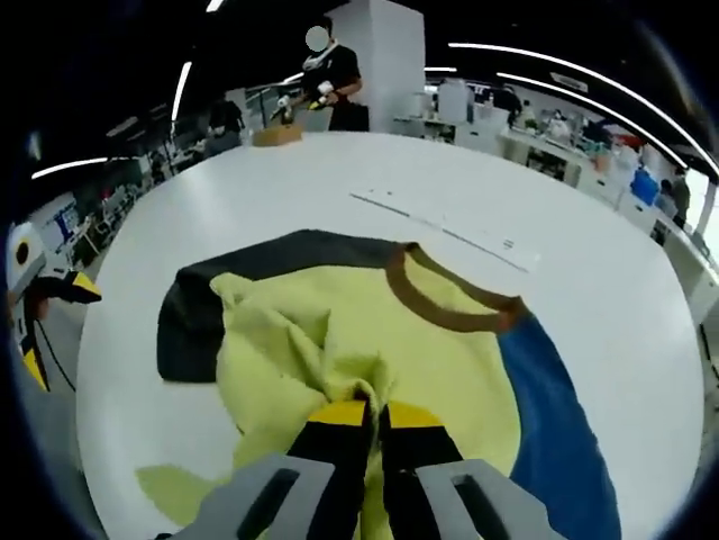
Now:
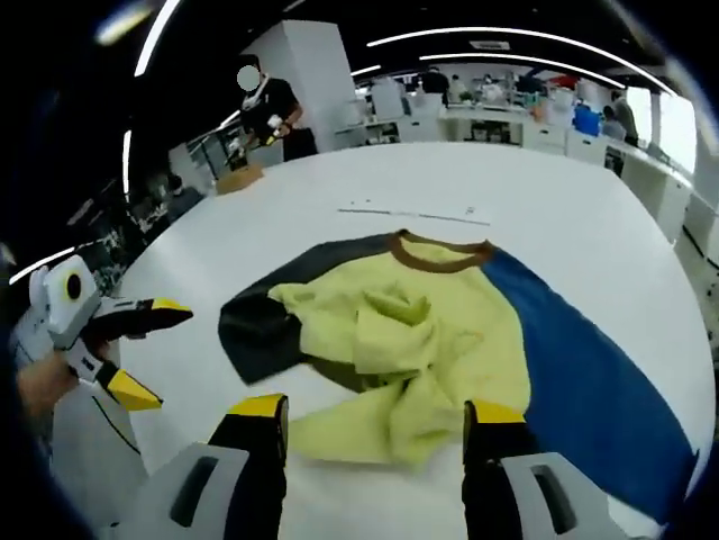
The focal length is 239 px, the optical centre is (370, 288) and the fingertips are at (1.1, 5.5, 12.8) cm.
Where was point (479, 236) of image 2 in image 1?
[510, 286]
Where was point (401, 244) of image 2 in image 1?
[404, 263]
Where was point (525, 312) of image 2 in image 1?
[529, 426]
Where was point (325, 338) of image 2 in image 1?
[234, 369]
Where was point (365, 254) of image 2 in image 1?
[353, 263]
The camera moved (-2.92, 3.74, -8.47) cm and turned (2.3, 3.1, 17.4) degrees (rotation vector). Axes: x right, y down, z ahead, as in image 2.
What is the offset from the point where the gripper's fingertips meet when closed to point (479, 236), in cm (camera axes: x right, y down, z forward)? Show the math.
Match in image 1: (510, 286)
Lens distortion: noticeable, but triangulation still works here
With the camera's turn undone = (510, 286) rotated by (-2.3, -3.1, -17.4) degrees = (488, 257)
Parallax in y = 257 - 236 = 21 px
Pixels from centre = 257 - 288 = -31 px
Depth = (focal length · move down - pixels from centre · move ahead) / parallax = (239 · 3.74 - (-31) · (-8.47)) / 21 = (893.86 - 262.57) / 21 = 631.29 / 21 = 30.1 cm
Right of the camera ≈ 15.1 cm
Down from the camera ≈ -7.1 cm
From the fingertips = (right, down, depth) - fingertips = (15.1, -7.1, 30.1) - (1.1, 5.5, 12.8) = (14.0, -12.6, 17.3) cm
If I closed now, would that point be between the fingertips? no
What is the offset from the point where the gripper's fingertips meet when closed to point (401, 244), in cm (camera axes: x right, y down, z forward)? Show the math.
Match in image 1: (404, 263)
Lens distortion: small
With the camera's turn undone = (404, 263) rotated by (-2.3, -3.1, -17.4) degrees = (383, 266)
Parallax in y = 266 - 244 = 22 px
Pixels from centre = 266 - 288 = -22 px
Depth = (focal length · move down - pixels from centre · move ahead) / parallax = (239 · 3.74 - (-22) · (-8.47)) / 22 = (893.86 - 186.34) / 22 = 707.52 / 22 = 32.2 cm
Right of the camera = (x - centre x) · depth / focal length = (401 - 370) · 32.2 / 239 = 4.2 cm
Down from the camera = (y - centre y) · depth / focal length = (244 - 288) · 32.2 / 239 = -5.9 cm
From the fingertips = (right, down, depth) - fingertips = (4.2, -5.9, 32.2) - (1.1, 5.5, 12.8) = (3.1, -11.4, 19.4) cm
If I closed now, would that point be between the fingertips? no
